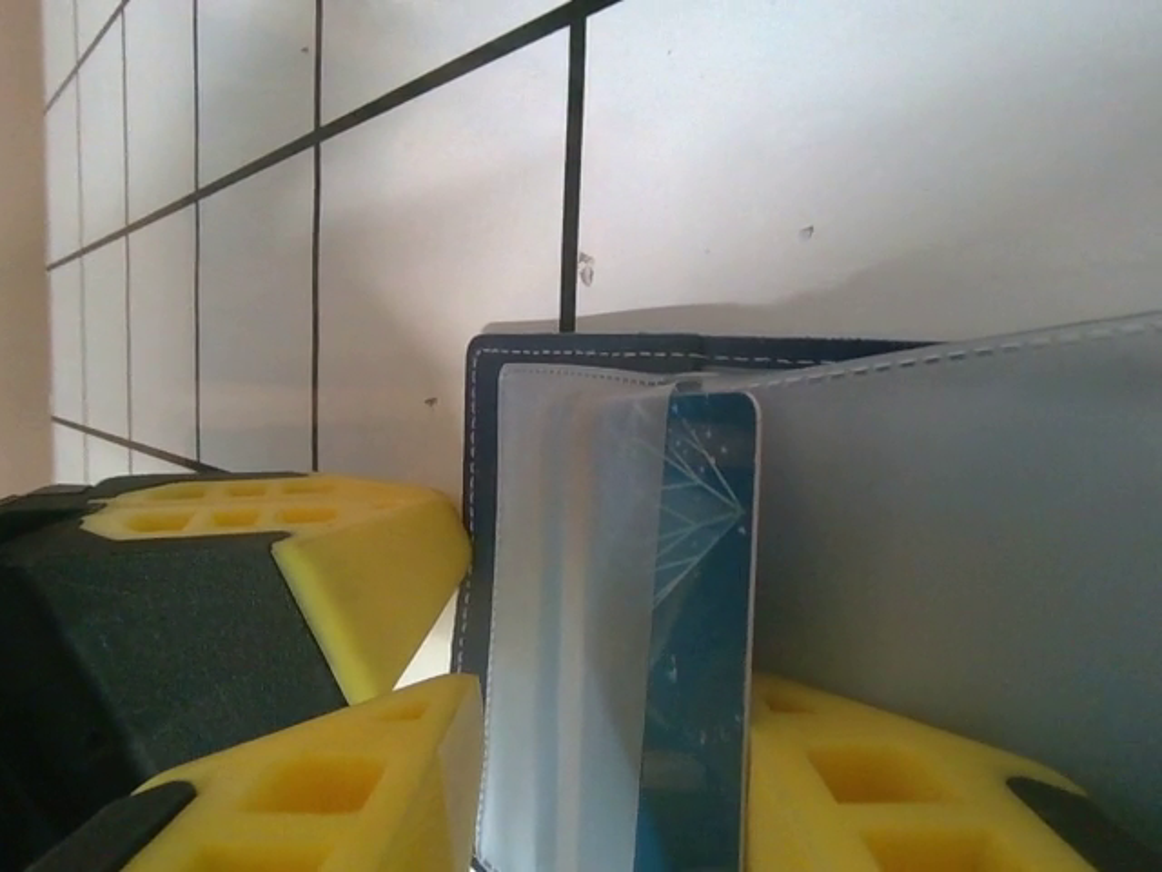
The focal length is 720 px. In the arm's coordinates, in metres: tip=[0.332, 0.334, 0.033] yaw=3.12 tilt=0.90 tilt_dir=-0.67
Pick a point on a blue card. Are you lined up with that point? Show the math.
Blue card: pixel (699, 598)
Going straight down, the gripper lands at: (606, 704)
Offset right in the image ≈ 0.018 m
Offset up in the image ≈ 0.016 m
Image right, in the arm's axes = (cos(yaw), sin(yaw)) = (cos(3.12), sin(3.12)) = (-1.000, 0.022)
Image up, in the arm's axes = (-sin(yaw), cos(yaw)) = (-0.022, -1.000)
Move = offset right * image right + offset up * image up = 0.018 * (-1.000, 0.022) + 0.016 * (-0.022, -1.000) = (-0.018, -0.016) m
New position = tip + move = (0.332, 0.334) + (-0.018, -0.016) = (0.314, 0.318) m
Length of the move = sqrt((-0.018)^2 + (-0.016)^2) = 0.024 m
Lined up (within 0.02 m)? 0.024 >= 0.02, so no
